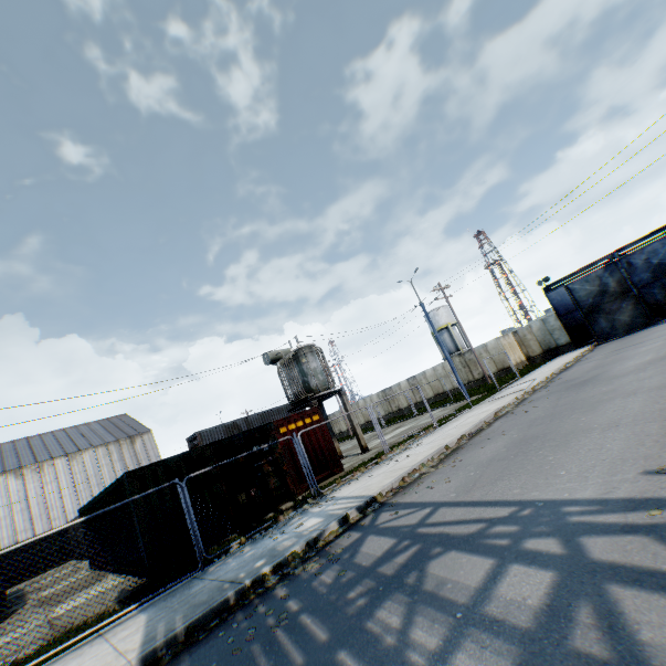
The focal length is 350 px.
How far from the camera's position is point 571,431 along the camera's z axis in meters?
7.93

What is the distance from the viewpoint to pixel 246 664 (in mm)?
4042

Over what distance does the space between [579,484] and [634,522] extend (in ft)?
4.96

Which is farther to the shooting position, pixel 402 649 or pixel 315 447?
pixel 315 447

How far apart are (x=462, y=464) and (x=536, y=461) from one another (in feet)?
7.70

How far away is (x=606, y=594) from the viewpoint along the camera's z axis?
2.90m

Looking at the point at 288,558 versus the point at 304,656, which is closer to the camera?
the point at 304,656

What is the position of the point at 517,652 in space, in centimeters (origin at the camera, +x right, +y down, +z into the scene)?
(144, 250, 270)

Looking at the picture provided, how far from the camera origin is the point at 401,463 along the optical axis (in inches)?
450

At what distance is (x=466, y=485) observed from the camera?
7.19 m

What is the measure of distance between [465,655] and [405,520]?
385 cm

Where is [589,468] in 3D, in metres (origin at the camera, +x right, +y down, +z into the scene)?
(4.06, 2.17, 5.53)

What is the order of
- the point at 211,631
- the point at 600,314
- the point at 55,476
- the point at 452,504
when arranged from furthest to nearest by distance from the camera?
the point at 55,476 → the point at 600,314 → the point at 452,504 → the point at 211,631

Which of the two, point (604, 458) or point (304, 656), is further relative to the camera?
point (604, 458)

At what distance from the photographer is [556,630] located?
275 centimetres

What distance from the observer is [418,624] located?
3.50m

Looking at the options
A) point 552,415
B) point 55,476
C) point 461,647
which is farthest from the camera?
point 55,476

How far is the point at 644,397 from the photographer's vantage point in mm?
8245

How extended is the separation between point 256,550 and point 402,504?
3548 millimetres

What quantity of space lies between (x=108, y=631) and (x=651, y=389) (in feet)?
42.9

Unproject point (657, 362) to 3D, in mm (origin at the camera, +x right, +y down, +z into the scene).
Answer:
(10675, 1024, 11563)

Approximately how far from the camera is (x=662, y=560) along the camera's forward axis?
3.02 meters

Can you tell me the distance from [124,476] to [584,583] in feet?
37.4
